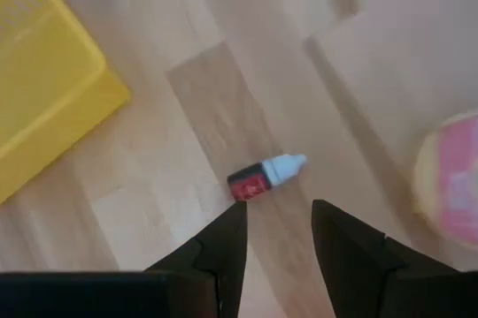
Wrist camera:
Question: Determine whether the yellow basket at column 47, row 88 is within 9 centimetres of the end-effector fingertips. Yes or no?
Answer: No.

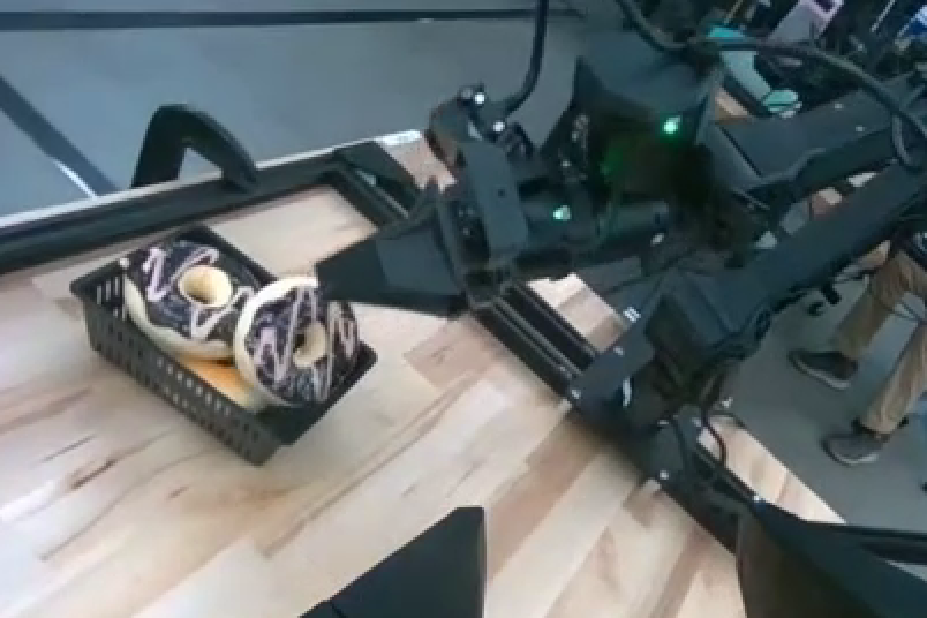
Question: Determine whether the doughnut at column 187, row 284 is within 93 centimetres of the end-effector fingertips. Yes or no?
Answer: Yes.

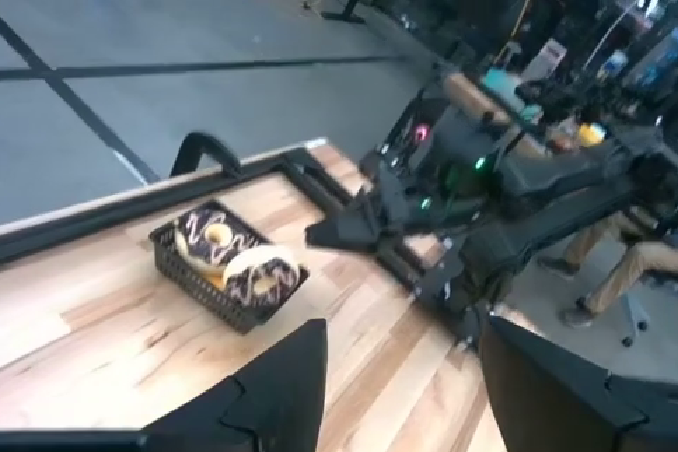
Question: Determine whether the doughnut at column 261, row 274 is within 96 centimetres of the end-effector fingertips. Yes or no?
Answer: Yes.

